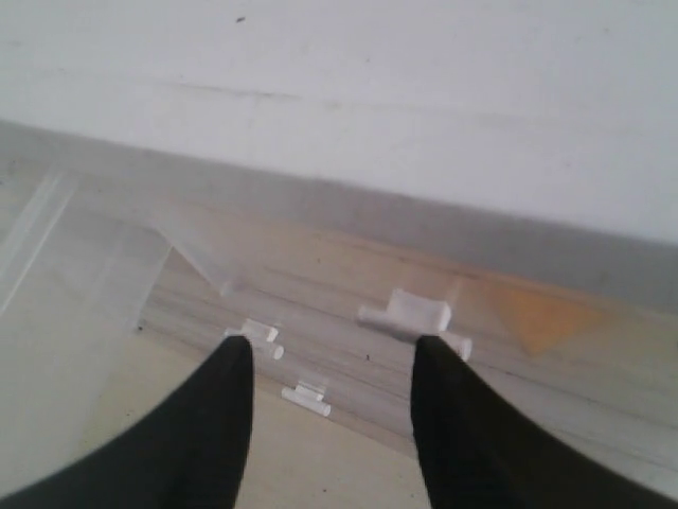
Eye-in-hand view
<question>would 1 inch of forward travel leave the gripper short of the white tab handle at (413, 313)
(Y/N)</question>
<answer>N</answer>
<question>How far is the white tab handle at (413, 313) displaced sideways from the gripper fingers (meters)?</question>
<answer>0.020 right</answer>
